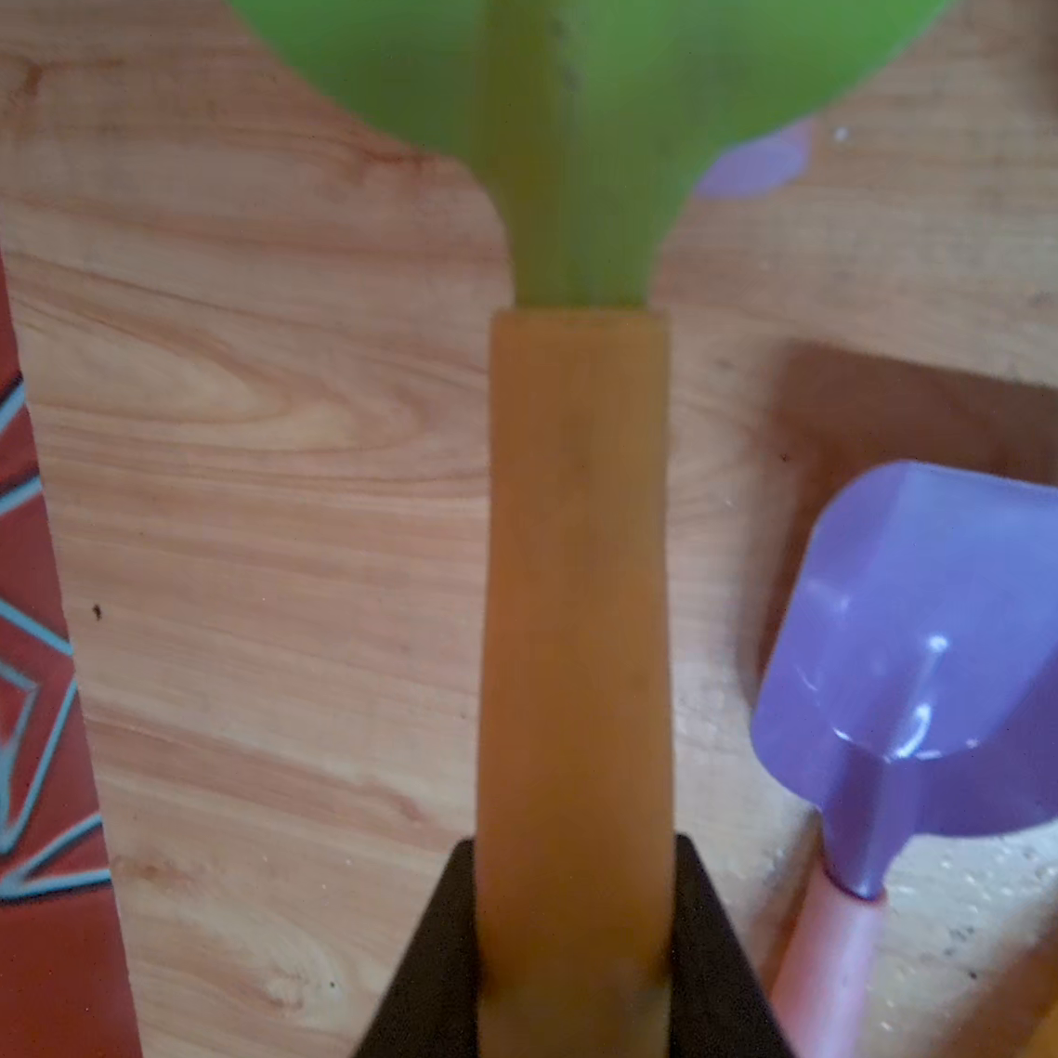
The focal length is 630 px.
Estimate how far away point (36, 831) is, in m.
0.25
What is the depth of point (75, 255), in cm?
15.9
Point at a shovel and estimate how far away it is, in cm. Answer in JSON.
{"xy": [1001, 620], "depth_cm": 12.4}
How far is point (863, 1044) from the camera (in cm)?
18.0
